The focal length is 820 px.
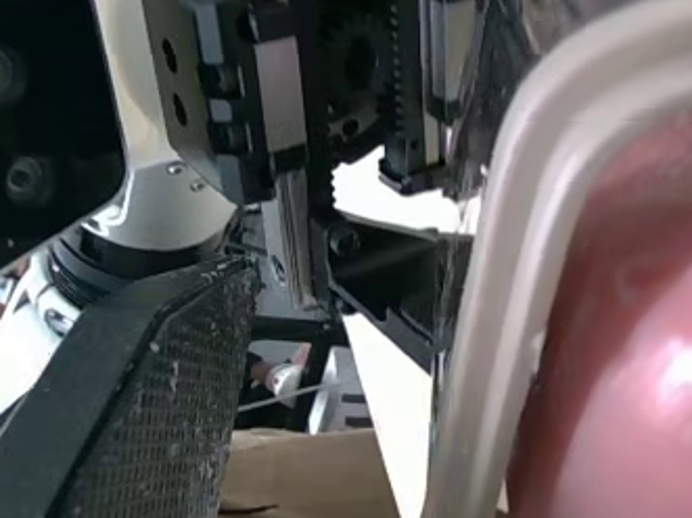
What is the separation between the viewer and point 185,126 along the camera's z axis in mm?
144

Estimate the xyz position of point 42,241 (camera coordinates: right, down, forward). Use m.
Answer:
(-0.046, -0.003, 0.133)

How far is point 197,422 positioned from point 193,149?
72mm

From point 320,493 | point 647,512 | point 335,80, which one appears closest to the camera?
point 647,512

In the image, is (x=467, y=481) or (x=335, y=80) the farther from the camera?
(x=335, y=80)

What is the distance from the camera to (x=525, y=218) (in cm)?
5.4

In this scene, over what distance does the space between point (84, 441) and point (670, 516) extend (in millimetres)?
42

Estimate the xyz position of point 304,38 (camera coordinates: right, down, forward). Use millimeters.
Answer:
(-7, -35, 132)

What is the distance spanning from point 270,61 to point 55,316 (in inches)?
7.52

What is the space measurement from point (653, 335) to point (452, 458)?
0.059 feet

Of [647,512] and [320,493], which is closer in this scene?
[647,512]

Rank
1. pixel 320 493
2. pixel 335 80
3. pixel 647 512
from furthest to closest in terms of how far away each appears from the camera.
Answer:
pixel 320 493, pixel 335 80, pixel 647 512

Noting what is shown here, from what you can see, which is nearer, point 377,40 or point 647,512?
point 647,512

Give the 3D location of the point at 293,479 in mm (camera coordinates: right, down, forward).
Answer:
(-56, 247, 943)

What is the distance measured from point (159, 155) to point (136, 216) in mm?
84

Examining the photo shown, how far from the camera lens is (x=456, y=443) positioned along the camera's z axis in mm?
61

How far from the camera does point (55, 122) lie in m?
0.13

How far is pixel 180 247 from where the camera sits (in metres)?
0.26

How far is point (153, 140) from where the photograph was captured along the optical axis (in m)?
0.16

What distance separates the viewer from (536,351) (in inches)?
2.25

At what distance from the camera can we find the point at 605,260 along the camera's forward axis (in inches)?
2.30

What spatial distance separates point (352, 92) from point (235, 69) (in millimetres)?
30

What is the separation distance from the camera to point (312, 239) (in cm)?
14.8
